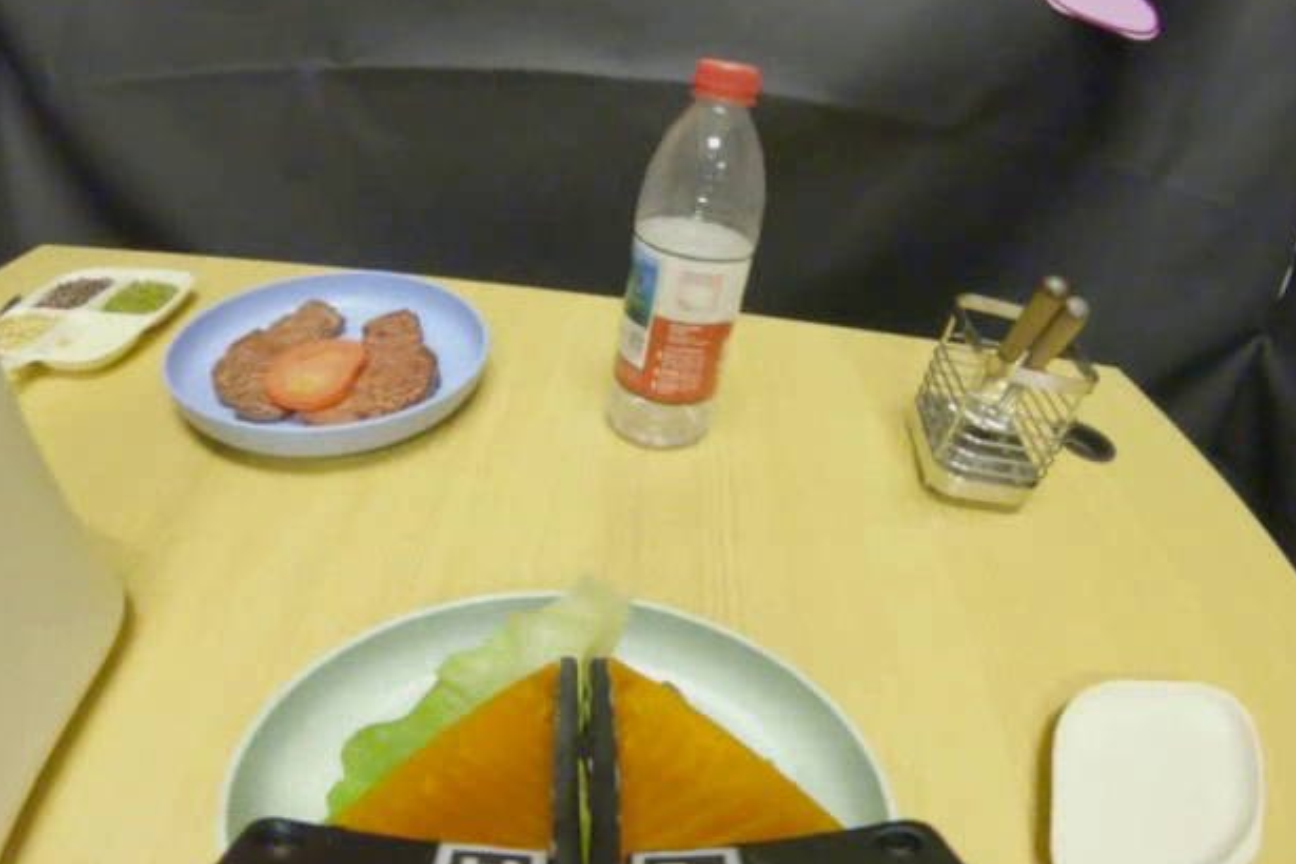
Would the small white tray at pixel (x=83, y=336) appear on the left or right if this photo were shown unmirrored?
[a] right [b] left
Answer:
[b] left
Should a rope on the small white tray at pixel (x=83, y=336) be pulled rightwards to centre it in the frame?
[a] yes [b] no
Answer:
[a] yes
